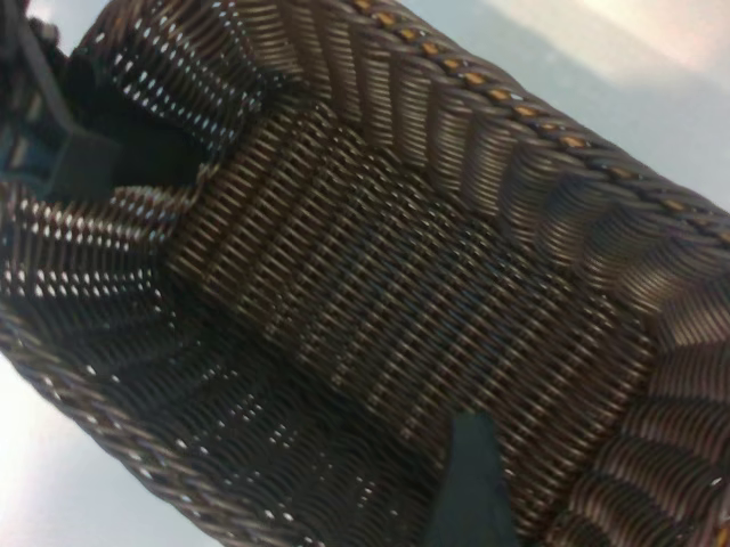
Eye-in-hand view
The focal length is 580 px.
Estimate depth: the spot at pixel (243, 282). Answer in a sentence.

From where the picture was taken, the spot at pixel (243, 282) is about 290 millimeters away.

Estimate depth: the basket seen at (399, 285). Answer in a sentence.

From where the picture was taken, the basket seen at (399, 285) is about 283 millimeters away.

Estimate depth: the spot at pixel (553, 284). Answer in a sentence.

From where the picture was taken, the spot at pixel (553, 284) is about 275 millimeters away.

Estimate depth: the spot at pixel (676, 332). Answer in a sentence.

From where the picture was taken, the spot at pixel (676, 332) is about 251 millimeters away.

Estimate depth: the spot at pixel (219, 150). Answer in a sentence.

From where the picture was taken, the spot at pixel (219, 150) is about 300 millimeters away.

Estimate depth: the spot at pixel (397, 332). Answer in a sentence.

From where the picture was taken, the spot at pixel (397, 332) is about 279 millimeters away.

